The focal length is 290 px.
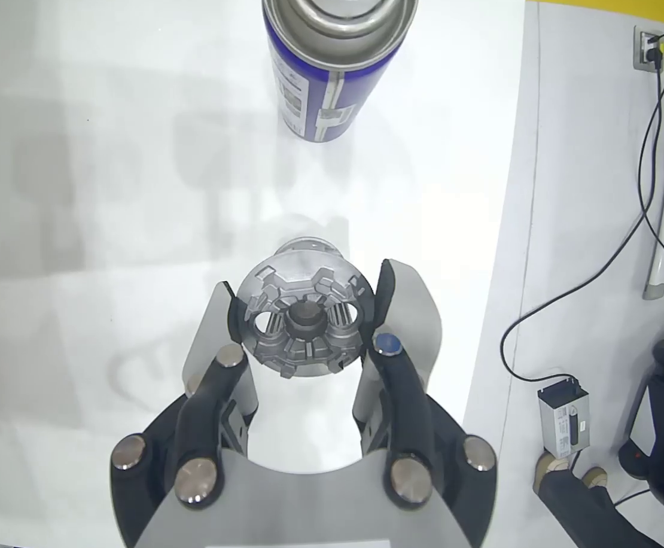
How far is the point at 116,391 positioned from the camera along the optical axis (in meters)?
0.205

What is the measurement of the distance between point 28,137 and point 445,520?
10.65 inches

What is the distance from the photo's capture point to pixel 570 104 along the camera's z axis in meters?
0.764

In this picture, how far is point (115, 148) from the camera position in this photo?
166 millimetres

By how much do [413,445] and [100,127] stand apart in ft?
0.739

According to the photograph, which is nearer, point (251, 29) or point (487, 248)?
point (251, 29)

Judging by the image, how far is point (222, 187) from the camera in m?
0.179

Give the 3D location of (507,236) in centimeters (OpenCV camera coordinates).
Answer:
(48.6, -9.7, 82.2)

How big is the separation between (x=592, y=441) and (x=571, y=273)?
2.082 feet

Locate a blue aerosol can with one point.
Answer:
[334,43]

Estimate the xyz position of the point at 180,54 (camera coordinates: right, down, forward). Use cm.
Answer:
(-8.9, -12.8, 15.8)

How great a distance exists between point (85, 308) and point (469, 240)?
0.886ft

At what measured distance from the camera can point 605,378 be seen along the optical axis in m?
0.966

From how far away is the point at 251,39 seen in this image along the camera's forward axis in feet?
0.526

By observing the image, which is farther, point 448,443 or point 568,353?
point 568,353

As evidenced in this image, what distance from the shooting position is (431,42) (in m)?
0.171

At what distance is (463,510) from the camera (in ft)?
0.216

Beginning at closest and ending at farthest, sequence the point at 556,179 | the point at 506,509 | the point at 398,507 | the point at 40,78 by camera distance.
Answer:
the point at 398,507, the point at 40,78, the point at 556,179, the point at 506,509
